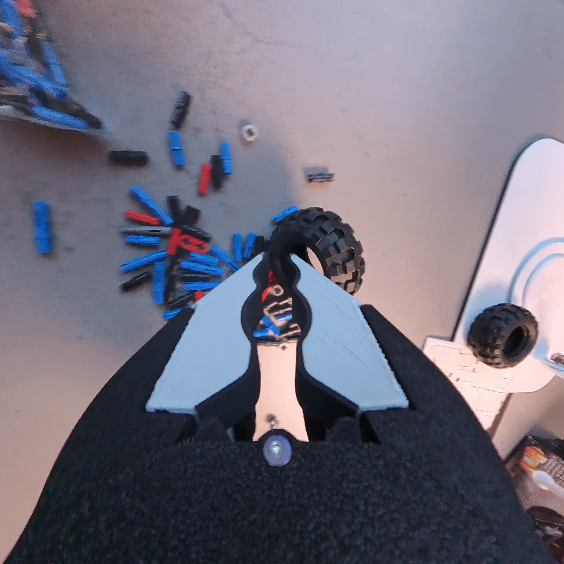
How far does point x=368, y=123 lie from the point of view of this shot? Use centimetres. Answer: About 16.0 centimetres.
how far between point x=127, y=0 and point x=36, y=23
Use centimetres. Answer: roughly 3.8 centimetres
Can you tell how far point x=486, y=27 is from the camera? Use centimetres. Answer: The depth is 16.5 centimetres.
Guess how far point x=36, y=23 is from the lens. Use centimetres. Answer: The depth is 10.7 centimetres.
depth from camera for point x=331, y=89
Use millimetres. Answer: I'd say 148 millimetres.
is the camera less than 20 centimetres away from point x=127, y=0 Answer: yes
